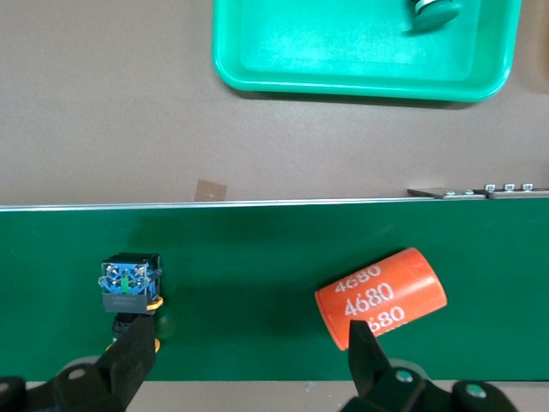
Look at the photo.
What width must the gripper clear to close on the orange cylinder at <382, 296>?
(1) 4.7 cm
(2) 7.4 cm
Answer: (1)
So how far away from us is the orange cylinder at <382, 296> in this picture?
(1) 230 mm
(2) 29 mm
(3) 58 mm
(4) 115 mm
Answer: (1)
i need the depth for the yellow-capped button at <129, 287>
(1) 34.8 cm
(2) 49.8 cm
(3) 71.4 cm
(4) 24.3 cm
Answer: (4)
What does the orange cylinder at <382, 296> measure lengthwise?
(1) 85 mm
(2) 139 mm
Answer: (1)
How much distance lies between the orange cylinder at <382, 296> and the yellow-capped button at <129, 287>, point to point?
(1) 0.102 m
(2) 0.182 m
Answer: (2)
